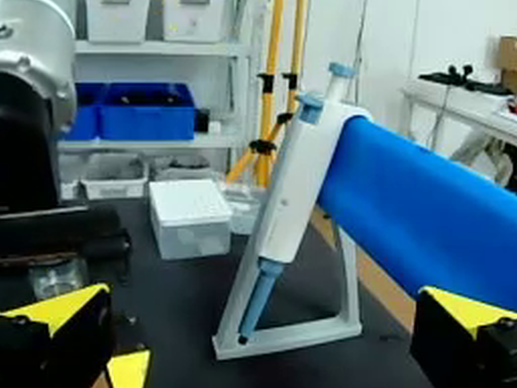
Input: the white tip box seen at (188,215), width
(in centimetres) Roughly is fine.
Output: Maybe 11 centimetres.
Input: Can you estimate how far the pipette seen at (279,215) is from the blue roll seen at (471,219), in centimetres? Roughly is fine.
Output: ~14 centimetres
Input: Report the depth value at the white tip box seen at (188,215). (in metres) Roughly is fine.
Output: I'd say 0.57 metres.
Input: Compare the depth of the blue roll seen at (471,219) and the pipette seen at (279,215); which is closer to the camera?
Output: The blue roll, I think.
